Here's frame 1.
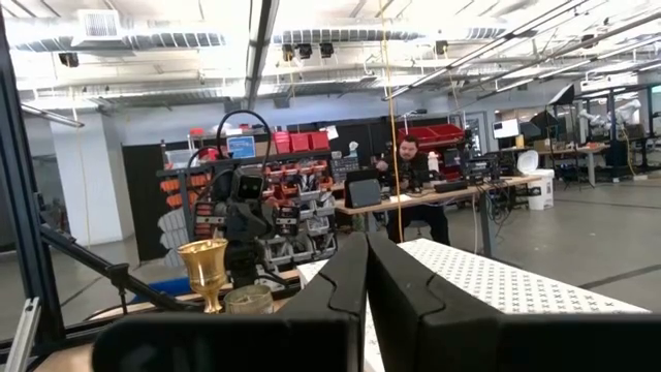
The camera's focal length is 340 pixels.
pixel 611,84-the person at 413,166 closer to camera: person at 413,166
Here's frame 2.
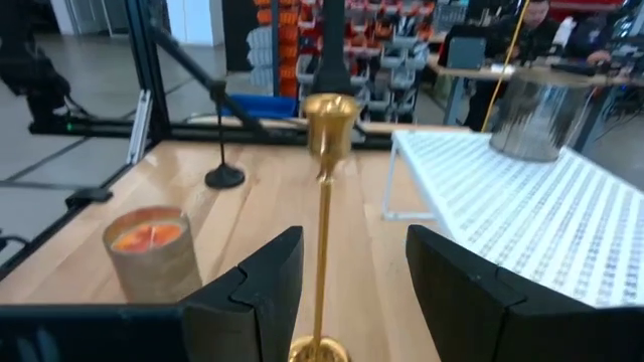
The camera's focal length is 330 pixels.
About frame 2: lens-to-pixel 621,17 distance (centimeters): 272
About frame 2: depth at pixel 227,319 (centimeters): 5
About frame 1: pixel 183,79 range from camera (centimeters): 439
